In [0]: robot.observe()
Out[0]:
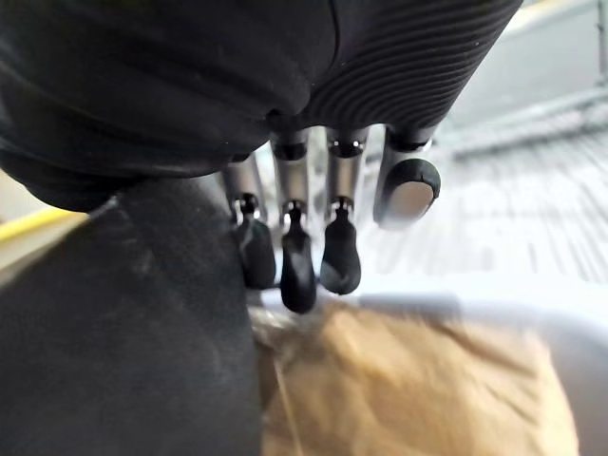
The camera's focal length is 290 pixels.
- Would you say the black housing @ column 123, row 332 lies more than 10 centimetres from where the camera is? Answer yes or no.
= No.
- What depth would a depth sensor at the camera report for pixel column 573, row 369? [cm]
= 13.4
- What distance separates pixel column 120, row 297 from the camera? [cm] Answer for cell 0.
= 7.0
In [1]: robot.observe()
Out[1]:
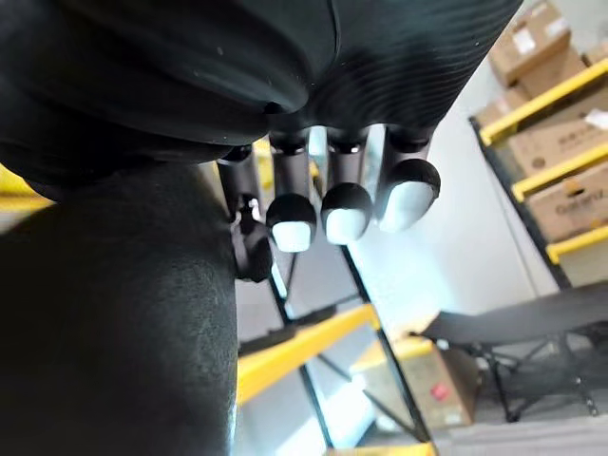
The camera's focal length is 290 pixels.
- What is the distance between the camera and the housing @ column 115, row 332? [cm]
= 5.8
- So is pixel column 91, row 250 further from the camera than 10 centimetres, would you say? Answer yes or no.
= No.
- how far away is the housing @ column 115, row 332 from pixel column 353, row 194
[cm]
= 9.2
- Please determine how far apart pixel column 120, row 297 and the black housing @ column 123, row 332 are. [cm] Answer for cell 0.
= 0.8
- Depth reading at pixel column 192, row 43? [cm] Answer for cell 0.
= 4.5
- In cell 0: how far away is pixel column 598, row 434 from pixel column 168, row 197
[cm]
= 19.8
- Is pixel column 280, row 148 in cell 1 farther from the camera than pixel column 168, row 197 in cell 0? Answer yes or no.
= Yes.
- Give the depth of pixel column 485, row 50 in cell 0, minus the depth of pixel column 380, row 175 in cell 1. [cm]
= -5.3
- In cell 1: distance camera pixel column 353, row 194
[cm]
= 11.6
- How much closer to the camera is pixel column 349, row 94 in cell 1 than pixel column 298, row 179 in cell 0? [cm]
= 5.5
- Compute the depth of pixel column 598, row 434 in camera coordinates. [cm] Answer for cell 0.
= 12.0
